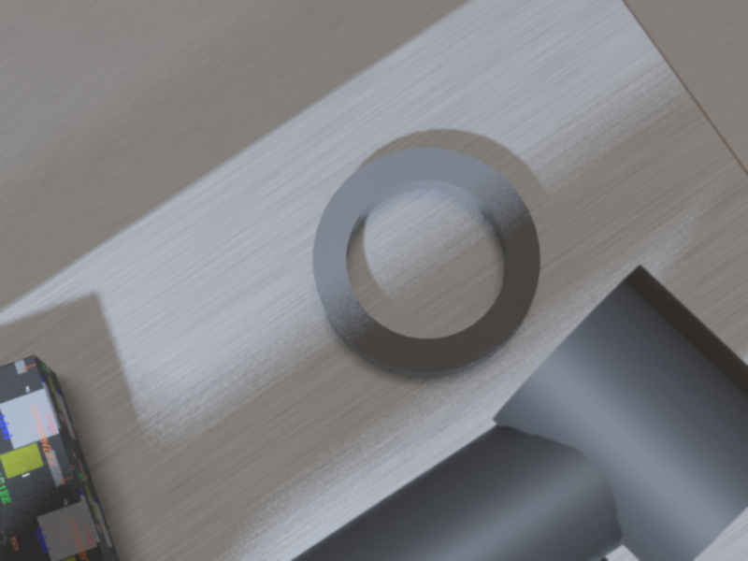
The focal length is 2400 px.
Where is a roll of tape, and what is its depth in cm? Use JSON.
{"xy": [459, 183], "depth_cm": 113.8}
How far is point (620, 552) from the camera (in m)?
1.135
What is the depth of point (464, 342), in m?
1.126
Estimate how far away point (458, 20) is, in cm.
117.5
